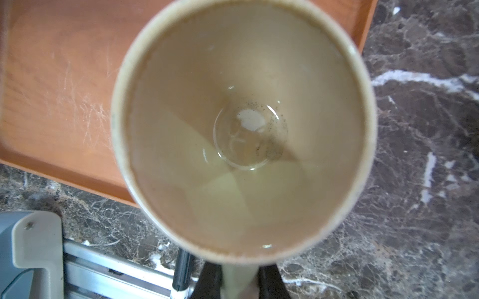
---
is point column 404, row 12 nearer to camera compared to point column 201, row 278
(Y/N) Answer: N.
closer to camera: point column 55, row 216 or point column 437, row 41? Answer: point column 437, row 41
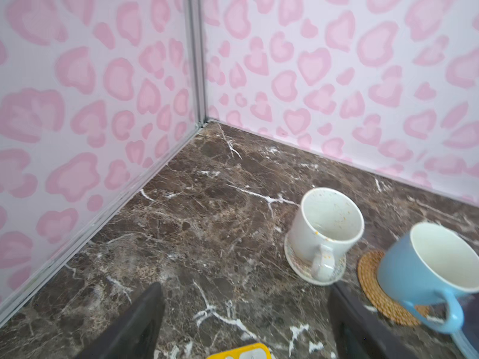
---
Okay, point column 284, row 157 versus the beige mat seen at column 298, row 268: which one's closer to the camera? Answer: beige mat seen at column 298, row 268
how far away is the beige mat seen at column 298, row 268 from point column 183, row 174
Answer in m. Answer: 0.302
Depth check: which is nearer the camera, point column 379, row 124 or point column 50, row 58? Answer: point column 50, row 58
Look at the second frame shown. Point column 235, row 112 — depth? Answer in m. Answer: 0.612
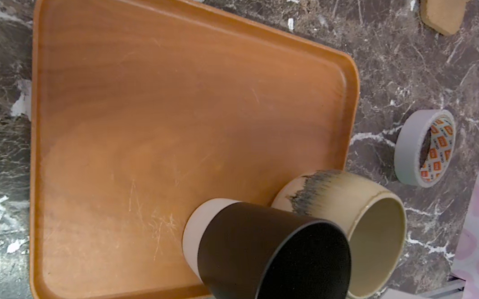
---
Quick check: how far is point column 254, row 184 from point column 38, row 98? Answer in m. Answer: 0.197
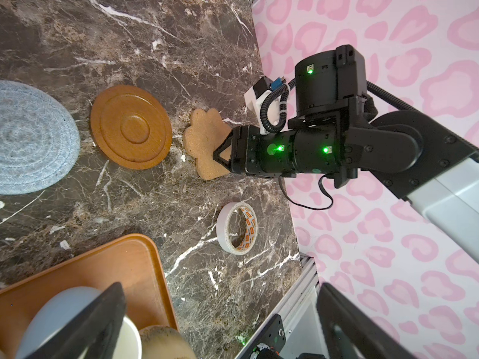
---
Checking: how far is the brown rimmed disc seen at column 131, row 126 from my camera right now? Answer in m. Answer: 0.264
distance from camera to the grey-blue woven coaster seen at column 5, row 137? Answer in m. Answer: 0.175
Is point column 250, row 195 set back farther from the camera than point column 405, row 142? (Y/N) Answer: Y.
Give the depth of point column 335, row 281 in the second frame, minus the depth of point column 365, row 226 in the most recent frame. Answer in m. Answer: -0.217
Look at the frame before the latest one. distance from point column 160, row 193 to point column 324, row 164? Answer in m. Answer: 0.194
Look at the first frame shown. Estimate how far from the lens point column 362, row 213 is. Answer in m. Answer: 0.143
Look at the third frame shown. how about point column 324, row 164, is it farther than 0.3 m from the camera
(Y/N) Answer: Y.
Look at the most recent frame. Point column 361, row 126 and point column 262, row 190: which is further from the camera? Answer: point column 262, row 190
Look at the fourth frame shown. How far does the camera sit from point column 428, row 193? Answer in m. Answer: 0.183
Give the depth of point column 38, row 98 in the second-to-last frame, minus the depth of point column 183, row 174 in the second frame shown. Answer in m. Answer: -0.296
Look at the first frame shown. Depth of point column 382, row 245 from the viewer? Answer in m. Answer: 0.144
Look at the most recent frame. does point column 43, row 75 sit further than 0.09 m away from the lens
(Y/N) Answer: Y.
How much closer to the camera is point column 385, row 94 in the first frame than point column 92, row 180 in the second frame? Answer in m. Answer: 0.266
